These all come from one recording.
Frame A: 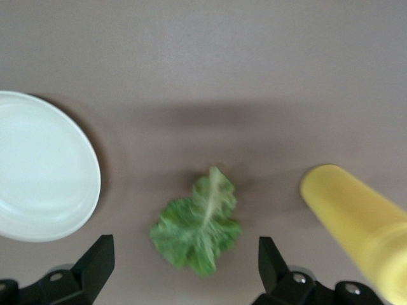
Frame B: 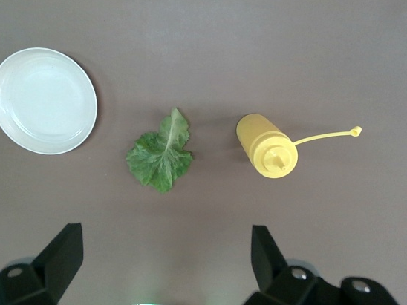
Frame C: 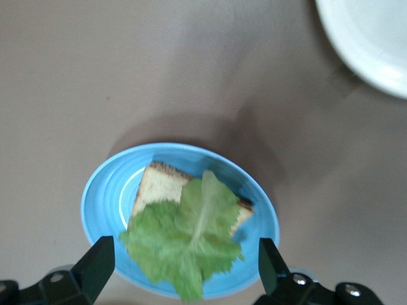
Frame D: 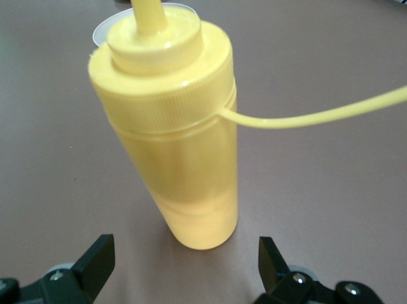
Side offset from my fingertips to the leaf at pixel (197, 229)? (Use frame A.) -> 0.1 centimetres right
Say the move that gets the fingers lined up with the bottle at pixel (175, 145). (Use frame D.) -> 0.2 centimetres left / 7.0 centimetres up
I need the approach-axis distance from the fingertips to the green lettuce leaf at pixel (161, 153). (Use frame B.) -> 38.5 centimetres
